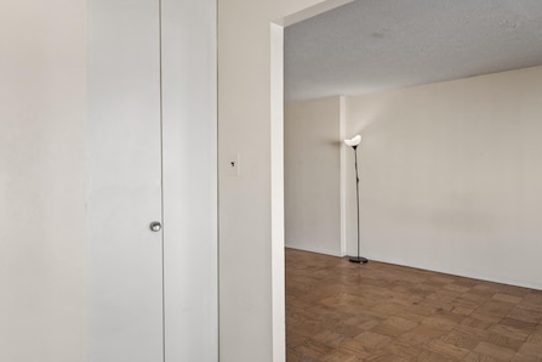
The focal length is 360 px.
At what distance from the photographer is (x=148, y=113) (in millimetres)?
1721

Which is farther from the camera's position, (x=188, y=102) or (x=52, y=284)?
(x=188, y=102)

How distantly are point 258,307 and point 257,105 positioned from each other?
103 centimetres

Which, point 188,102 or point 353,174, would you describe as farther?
point 353,174

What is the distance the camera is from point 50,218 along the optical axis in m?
1.29

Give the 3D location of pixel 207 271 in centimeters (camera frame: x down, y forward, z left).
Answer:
(51, 198, 36)

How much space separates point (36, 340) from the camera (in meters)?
1.25

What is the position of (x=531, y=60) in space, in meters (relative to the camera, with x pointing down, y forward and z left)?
(-1.19, 3.84, -2.54)

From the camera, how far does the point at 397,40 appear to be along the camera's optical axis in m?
3.19

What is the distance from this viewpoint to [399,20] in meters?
2.75

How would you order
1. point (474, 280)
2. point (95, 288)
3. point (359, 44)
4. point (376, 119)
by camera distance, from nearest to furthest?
point (95, 288) → point (359, 44) → point (474, 280) → point (376, 119)

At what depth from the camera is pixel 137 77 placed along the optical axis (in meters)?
1.68

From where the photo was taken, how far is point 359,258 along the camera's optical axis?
5.34m

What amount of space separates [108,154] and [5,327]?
30.6 inches

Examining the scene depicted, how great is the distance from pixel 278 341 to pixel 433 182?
3641 millimetres

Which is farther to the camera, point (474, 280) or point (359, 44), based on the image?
point (474, 280)

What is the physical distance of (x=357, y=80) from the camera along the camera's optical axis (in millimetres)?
4593

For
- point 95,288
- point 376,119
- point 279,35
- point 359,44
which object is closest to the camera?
point 95,288

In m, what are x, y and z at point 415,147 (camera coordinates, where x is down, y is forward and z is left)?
(-0.43, 4.91, -1.85)

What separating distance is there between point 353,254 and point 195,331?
3.99 m

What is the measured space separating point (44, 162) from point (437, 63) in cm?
382

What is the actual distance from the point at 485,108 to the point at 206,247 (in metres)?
3.83

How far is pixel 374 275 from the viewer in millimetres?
4576
